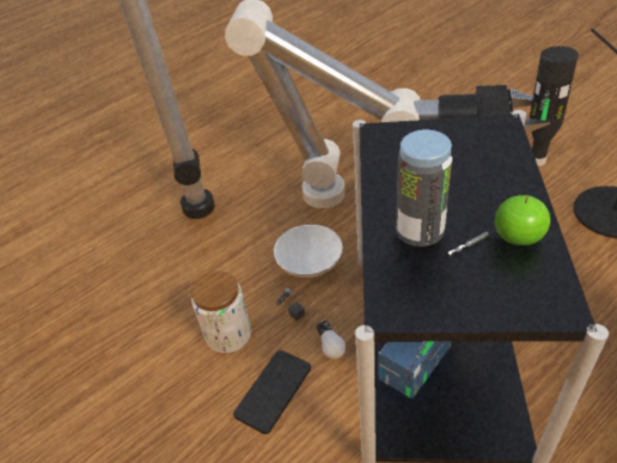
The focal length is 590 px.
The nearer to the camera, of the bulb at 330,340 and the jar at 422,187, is the jar.
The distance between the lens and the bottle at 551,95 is 108 centimetres.
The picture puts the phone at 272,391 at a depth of 99 centimetres.
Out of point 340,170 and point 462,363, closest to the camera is point 462,363.
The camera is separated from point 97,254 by 129 centimetres.
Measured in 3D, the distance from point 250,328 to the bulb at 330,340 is 16 centimetres.
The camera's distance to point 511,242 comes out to 73 centimetres.
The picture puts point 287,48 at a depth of 109 centimetres.
